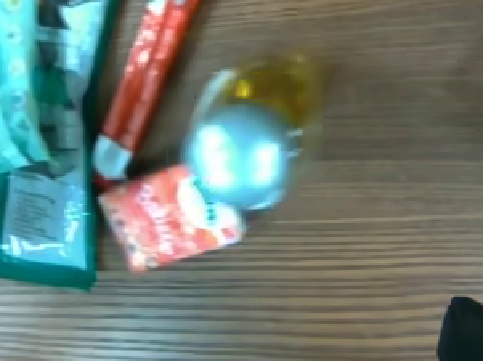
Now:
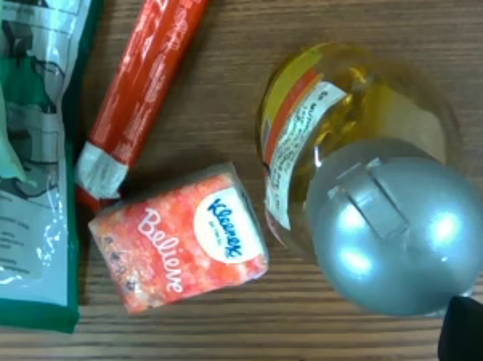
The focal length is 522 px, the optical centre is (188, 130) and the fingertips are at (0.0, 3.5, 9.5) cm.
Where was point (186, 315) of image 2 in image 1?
[183, 280]
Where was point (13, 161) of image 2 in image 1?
[42, 146]
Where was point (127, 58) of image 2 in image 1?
[129, 67]
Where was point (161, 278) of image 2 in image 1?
[155, 242]
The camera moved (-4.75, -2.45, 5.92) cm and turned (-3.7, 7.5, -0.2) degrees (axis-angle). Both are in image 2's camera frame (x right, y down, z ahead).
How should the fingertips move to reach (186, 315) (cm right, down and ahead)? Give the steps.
In image 1: (183, 280)
Lens distortion: small
Corrected for the turn = (183, 280) rotated by (3.7, -7.5, 0.2) degrees = (114, 245)
Parallax in x = 114 - 186 = -72 px
Pixels from centre = 114 - 188 = -74 px
Depth = (focal length * move right - pixels from centre * move ahead) / parallax = (522 * (-4.75) - (-74) * 5.92) / (-72) = (-2479.5 - (-438.08)) / (-72) = -2041.42 / (-72) = 28.4 cm
Right of the camera = (x - centre x) * depth / focal length = (186 - 188) * 28.4 / 522 = -0.1 cm
Down from the camera = (y - centre y) * depth / focal length = (315 - 130) * 28.4 / 522 = 10.1 cm
Offset = (right, down, depth) - fingertips = (-0.1, 10.1, 28.4) - (0.0, 3.5, 9.5) = (-0.1, 6.6, 18.9) cm
Between the fingers? no
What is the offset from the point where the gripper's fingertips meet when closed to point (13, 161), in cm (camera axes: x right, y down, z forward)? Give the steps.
In image 1: (42, 146)
Lens distortion: small
Corrected for the turn = (42, 146) rotated by (3.7, -7.5, 0.2) degrees = (-35, 112)
Parallax in y = 112 - 161 = -49 px
Pixels from centre = 112 - 130 = -18 px
Depth = (focal length * move down - pixels from centre * move ahead) / parallax = (522 * (-2.45) - (-18) * 5.92) / (-49) = (-1278.9 - (-106.56)) / (-49) = -1172.34 / (-49) = 23.9 cm
Right of the camera = (x - centre x) * depth / focal length = (13 - 188) * 23.9 / 522 = -8.0 cm
Down from the camera = (y - centre y) * depth / focal length = (161 - 130) * 23.9 / 522 = 1.4 cm
Offset = (right, down, depth) - fingertips = (-8.0, 1.4, 23.9) - (0.0, 3.5, 9.5) = (-8.0, -2.1, 14.4) cm
Between the fingers? no
